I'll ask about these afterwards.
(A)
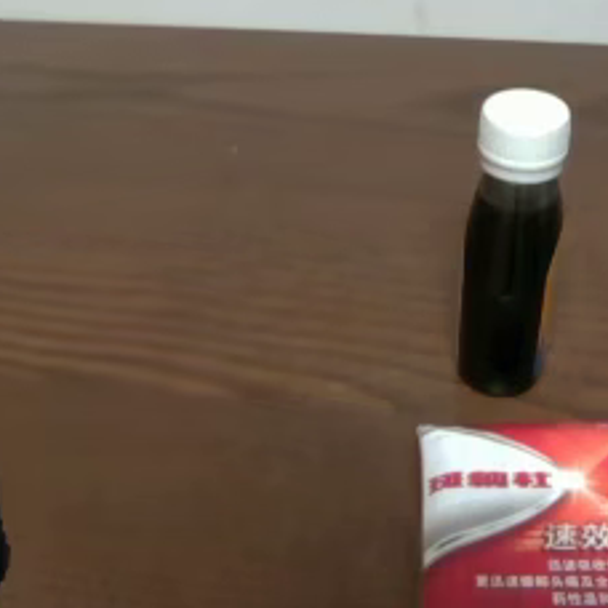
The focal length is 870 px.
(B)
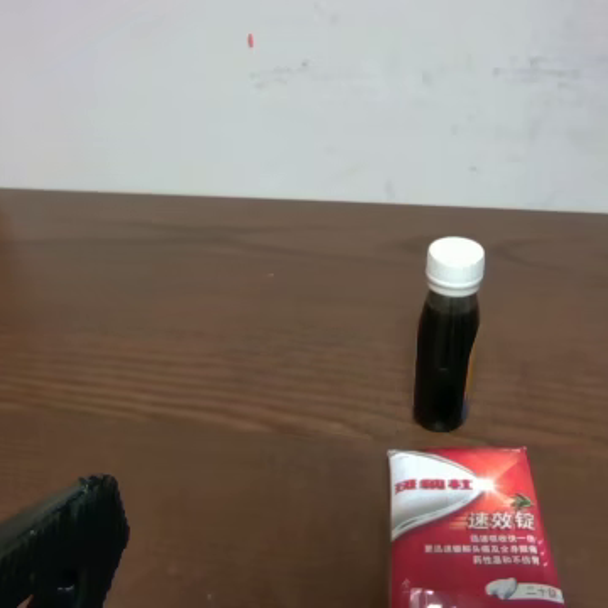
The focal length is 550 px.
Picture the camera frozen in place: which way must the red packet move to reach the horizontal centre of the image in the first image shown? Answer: Left
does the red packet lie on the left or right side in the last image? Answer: Right
